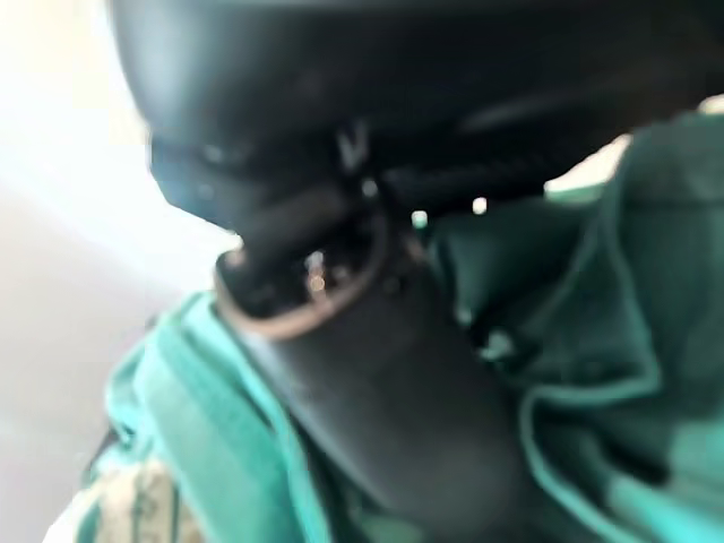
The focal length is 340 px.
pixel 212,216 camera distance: 6.5cm
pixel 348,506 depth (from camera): 8.3cm
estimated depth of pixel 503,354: 9.0cm
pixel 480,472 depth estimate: 7.3cm
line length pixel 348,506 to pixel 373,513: 0.6cm
